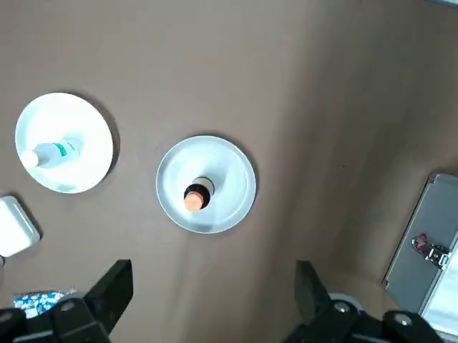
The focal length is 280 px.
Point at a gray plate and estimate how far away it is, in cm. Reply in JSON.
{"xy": [230, 158], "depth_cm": 51.1}
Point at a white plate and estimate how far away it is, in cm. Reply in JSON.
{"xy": [54, 110], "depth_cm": 50.3}
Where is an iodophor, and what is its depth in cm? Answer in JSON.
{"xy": [200, 194], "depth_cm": 43.8}
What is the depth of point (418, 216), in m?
0.501
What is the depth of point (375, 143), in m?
0.502
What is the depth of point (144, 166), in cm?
52.7
